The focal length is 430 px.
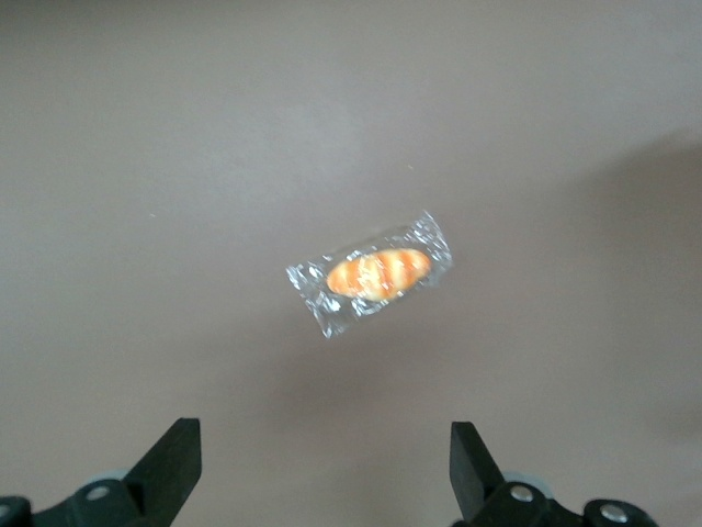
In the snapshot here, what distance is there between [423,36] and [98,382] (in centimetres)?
60.8

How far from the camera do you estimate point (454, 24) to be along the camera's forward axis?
532 millimetres

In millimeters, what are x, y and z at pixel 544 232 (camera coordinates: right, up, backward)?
(259, 51, -578)

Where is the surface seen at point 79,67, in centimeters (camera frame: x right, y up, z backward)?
(-32.6, 23.9, -50.1)

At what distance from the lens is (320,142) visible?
537mm

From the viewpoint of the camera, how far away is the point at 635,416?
619mm

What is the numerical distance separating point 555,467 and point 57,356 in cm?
70.3

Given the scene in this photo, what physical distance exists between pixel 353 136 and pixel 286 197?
0.375 ft

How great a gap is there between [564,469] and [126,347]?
25.10 inches

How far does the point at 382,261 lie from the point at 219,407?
29.0 cm

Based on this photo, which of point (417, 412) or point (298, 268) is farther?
point (417, 412)

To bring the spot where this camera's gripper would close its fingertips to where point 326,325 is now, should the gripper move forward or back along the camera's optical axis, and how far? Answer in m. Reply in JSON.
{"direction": "forward", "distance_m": 0.398}

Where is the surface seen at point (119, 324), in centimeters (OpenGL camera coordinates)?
(-30.2, -7.1, -54.4)

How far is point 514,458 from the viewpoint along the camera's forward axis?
24.07 inches

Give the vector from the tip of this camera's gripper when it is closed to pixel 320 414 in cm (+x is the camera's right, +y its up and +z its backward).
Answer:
(-3.3, -14.5, -41.4)

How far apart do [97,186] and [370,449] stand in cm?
49.3

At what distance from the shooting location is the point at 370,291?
544 millimetres

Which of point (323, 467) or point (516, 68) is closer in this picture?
point (516, 68)

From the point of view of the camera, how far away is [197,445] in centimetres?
14.6

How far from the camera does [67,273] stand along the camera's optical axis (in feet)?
1.740

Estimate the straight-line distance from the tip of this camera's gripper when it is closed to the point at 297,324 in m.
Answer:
0.404

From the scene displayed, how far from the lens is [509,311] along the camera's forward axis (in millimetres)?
586

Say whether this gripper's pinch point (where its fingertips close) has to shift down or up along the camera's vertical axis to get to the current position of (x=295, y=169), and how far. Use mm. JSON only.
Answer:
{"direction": "up", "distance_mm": 179}

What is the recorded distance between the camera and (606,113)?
56.4 cm

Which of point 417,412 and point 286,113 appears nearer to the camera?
point 286,113
